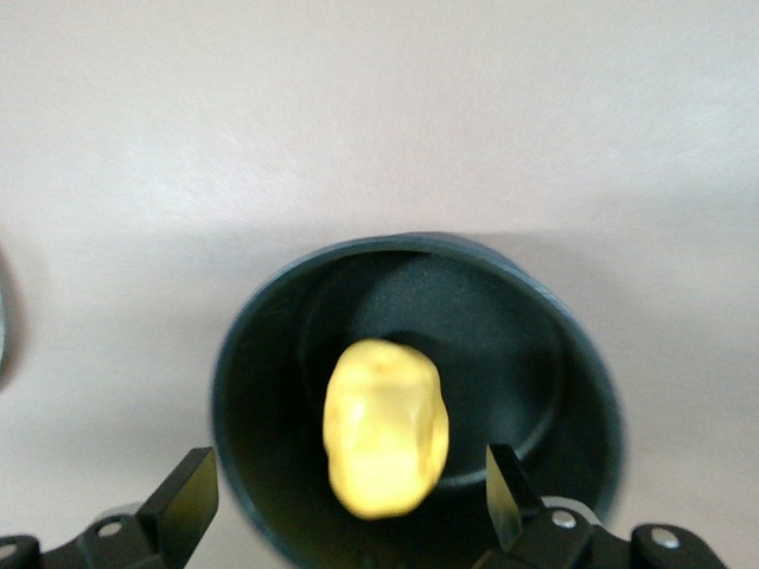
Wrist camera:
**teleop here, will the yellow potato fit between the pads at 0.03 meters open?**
No.

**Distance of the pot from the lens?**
Approximately 0.222 meters.

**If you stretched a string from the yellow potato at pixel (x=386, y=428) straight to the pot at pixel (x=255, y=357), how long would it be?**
Approximately 0.073 meters.

